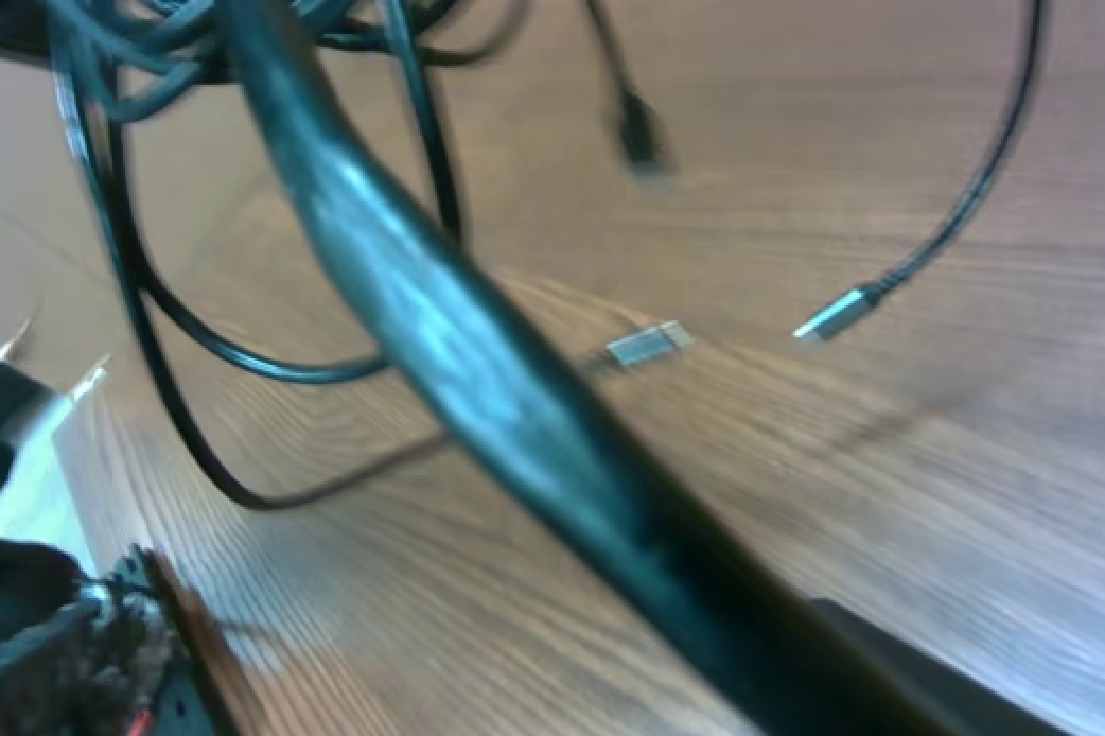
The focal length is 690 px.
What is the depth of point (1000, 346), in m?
0.309
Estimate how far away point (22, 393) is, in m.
3.279
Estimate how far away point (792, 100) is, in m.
0.470
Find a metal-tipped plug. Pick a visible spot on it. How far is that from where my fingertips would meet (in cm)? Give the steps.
Where the fingertips would meet: pixel (478, 631), depth ≈ 9.5 cm
Metal-tipped plug: pixel (855, 304), depth ≈ 36.1 cm
Forward = object depth − fingertip depth = 36.1 − 9.5 = 26.6 cm
Right of the fingertips ≈ 19.9 cm
Down from the fingertips ≈ -7.4 cm
Distance = √(forward² + right² + down²) = √(26.6² + 19.9² + (-7.4)²) = 34.0 cm
